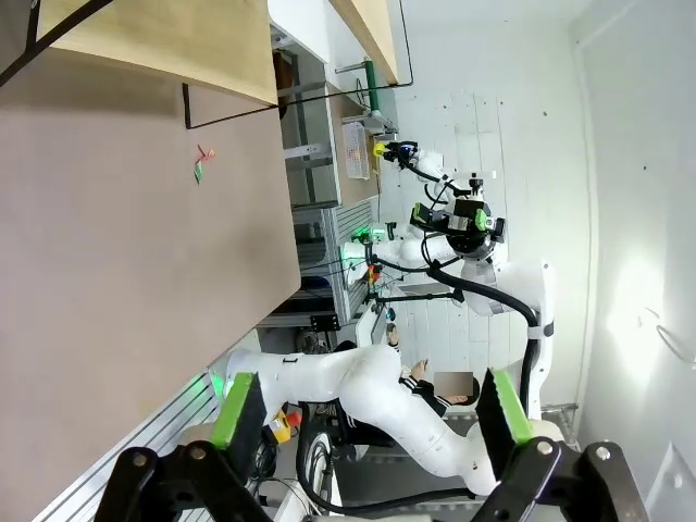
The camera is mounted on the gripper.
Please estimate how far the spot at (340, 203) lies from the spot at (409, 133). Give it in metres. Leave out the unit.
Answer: 1.98
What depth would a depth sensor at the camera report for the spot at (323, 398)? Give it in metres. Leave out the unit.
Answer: 0.84
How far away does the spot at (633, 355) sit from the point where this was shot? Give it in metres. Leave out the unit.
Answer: 2.42
